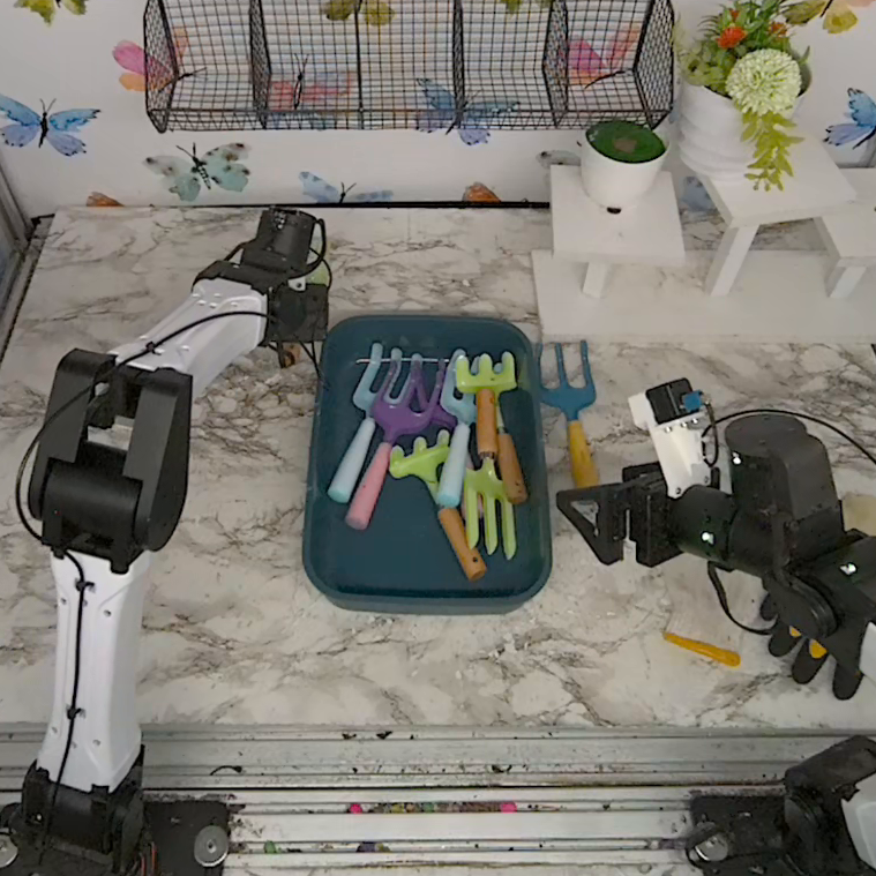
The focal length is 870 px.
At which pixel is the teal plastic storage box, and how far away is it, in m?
(451, 516), 0.923 m
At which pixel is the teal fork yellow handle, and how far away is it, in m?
(581, 454), 0.984 m
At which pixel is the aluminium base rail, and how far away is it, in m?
(543, 818), 0.780 m
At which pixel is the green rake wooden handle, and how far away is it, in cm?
(480, 375), 104.5 cm
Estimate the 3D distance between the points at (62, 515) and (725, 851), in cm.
62.3
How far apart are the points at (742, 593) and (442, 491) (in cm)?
32.1
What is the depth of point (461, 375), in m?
1.043
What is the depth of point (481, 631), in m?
0.875
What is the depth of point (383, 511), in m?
0.951
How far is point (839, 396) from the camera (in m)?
1.052
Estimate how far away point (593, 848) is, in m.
0.766
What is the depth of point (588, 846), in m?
0.766
